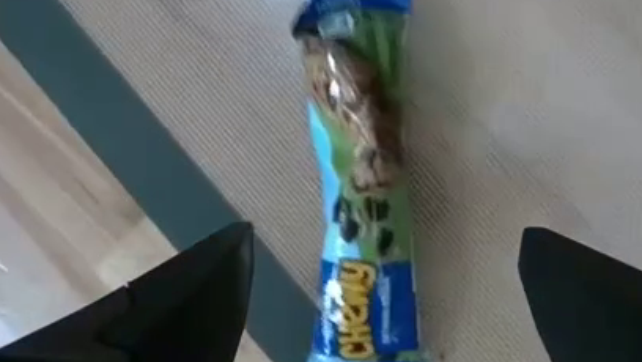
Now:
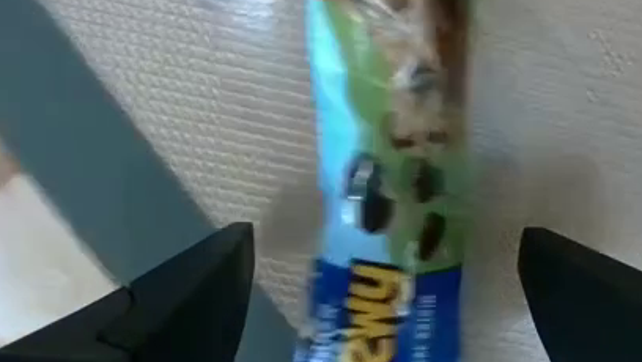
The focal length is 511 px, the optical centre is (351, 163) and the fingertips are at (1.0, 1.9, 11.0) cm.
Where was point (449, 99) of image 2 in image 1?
[387, 161]
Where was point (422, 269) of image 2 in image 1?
[382, 262]
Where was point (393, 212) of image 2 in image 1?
[360, 229]
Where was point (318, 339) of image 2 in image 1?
[324, 307]
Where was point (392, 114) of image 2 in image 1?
[355, 172]
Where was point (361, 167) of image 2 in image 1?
[341, 204]
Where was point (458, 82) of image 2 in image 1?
[396, 148]
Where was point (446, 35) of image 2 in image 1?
[380, 125]
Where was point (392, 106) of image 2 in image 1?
[355, 168]
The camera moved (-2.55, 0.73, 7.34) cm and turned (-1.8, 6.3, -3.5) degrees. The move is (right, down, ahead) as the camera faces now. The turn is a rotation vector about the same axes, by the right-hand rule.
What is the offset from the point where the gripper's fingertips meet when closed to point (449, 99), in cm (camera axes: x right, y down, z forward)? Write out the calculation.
Same point in image 1: (387, 161)
Lens distortion: small
Without the rotation = (387, 161) rotated by (1.8, -6.3, 3.5) degrees = (331, 145)
Shift in x = 331 - 449 = -118 px
Pixels from centre = 331 - 351 = -20 px
Depth = (focal length * move right - pixels from centre * move ahead) / shift = (511 * (-2.55) - (-20) * 7.34) / (-118) = (-1303.05 - (-146.8)) / (-118) = -1156.25 / (-118) = 9.8 cm
Right of the camera = (x - centre x) * depth / focal length = (449 - 351) * 9.8 / 511 = 1.9 cm
Down from the camera = (y - centre y) * depth / focal length = (99 - 163) * 9.8 / 511 = -1.2 cm
From the fingertips = (right, down, depth) - fingertips = (1.9, -1.2, 9.8) - (1.0, 1.9, 11.0) = (0.9, -3.1, -1.2) cm
Between the fingers? no
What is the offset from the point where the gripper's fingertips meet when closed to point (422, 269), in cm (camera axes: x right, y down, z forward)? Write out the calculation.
Same point in image 1: (382, 262)
Lens distortion: small
Without the rotation = (382, 262) rotated by (1.8, -6.3, 3.5) degrees = (320, 245)
Shift in x = 320 - 422 = -102 px
Pixels from centre = 320 - 351 = -31 px
Depth = (focal length * move right - pixels from centre * move ahead) / shift = (511 * (-2.55) - (-31) * 7.34) / (-102) = (-1303.05 - (-227.54)) / (-102) = -1075.51 / (-102) = 10.5 cm
Right of the camera = (x - centre x) * depth / focal length = (422 - 351) * 10.5 / 511 = 1.5 cm
Down from the camera = (y - centre y) * depth / focal length = (269 - 163) * 10.5 / 511 = 2.2 cm
From the fingertips = (right, down, depth) - fingertips = (1.5, 2.2, 10.5) - (1.0, 1.9, 11.0) = (0.5, 0.3, -0.5) cm
Between the fingers? yes
